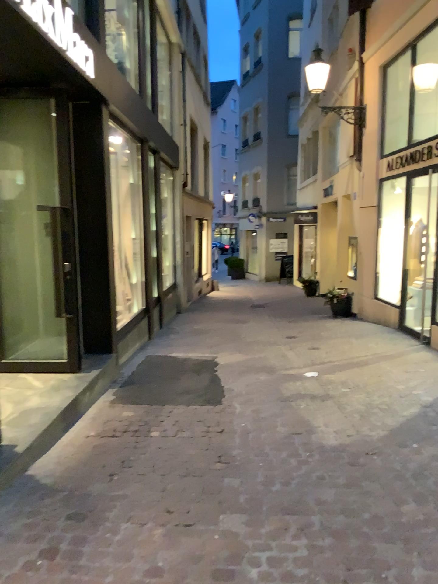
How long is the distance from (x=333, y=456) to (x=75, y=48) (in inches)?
140

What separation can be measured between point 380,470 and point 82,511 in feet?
5.83

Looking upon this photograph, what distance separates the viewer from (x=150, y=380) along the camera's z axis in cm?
489

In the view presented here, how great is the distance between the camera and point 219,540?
7.26 ft

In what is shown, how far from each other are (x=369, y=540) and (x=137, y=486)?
1260 millimetres

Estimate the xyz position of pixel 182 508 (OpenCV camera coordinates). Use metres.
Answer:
(-0.18, 1.15, 2.48)

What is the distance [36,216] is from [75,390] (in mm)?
1646

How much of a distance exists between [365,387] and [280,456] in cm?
184

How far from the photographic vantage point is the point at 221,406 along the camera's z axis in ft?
13.7

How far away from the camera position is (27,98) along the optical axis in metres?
4.33

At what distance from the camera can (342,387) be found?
4.71 m

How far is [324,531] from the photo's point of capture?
7.56 feet

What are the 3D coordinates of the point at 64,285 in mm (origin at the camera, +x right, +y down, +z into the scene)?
(-1448, -4, 4523)

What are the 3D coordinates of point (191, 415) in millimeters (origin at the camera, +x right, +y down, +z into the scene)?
(-216, 1059, 3934)

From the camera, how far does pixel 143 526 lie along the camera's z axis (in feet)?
7.57

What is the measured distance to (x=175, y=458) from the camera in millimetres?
3100

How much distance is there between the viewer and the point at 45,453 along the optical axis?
307cm

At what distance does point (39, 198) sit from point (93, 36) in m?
1.54
